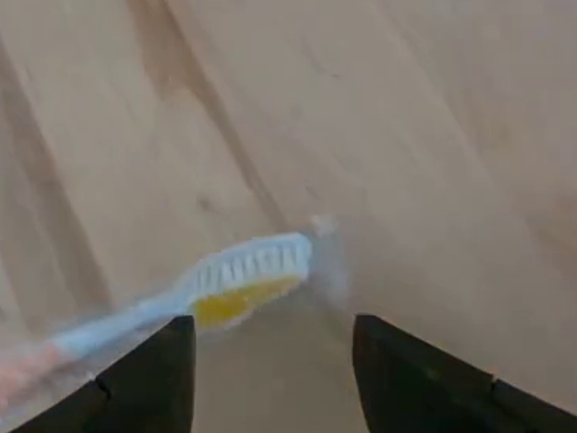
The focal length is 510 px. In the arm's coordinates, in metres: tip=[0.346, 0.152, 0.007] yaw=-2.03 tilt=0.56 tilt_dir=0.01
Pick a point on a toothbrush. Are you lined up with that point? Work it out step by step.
Toothbrush: at (254, 272)
Spot straight below the gripper: (282, 333)
Error right in the image: about -0.006 m
Error up in the image: about 0.015 m
Image right, in the arm's axes = (cos(yaw), sin(yaw)) = (cos(-2.03), sin(-2.03)) = (-0.443, -0.896)
Image up, in the arm's axes = (-sin(yaw), cos(yaw)) = (0.896, -0.443)
Move = error right * image right + error up * image up = -0.006 * (-0.443, -0.896) + 0.015 * (0.896, -0.443) = (0.016, -0.001) m
Goal = tip + move = (0.346, 0.152) + (0.016, -0.001) = (0.362, 0.151) m
Distance to move = sqrt(0.016^2 + (-0.001)^2) = 0.016 m
Lined up (within 0.02 m)? 0.016 < 0.02, so yes
